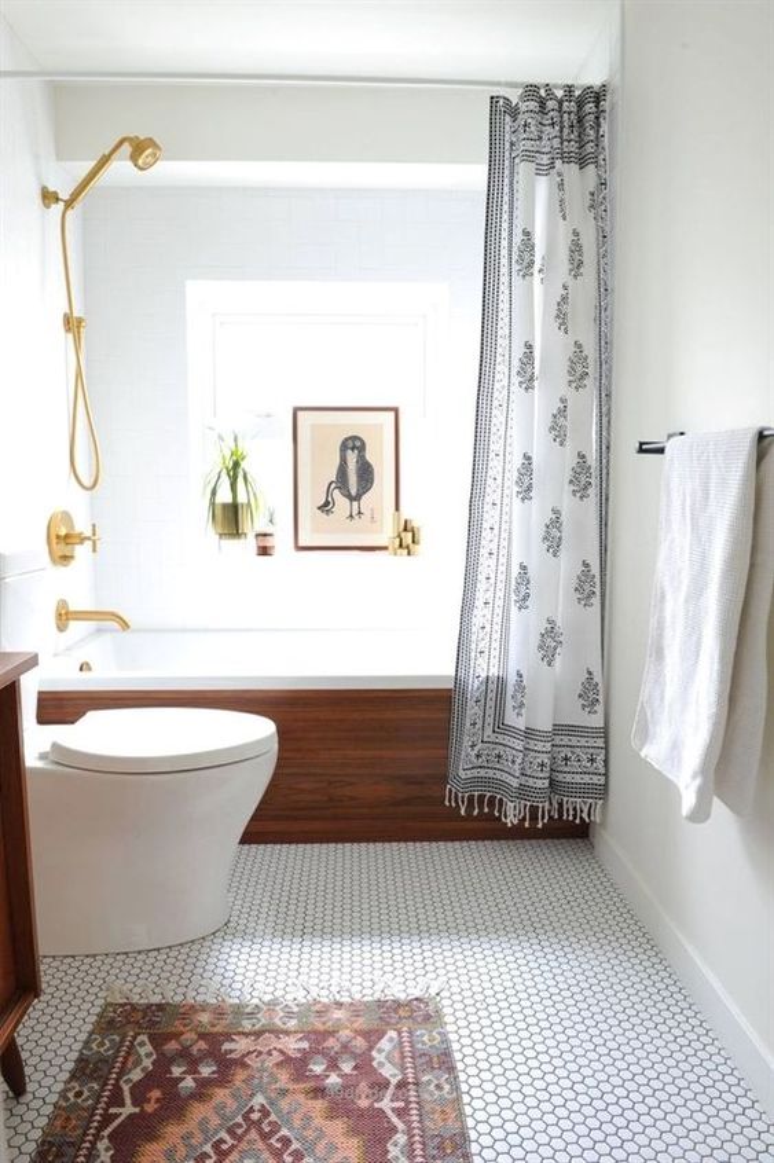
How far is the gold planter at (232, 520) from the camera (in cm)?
368.9
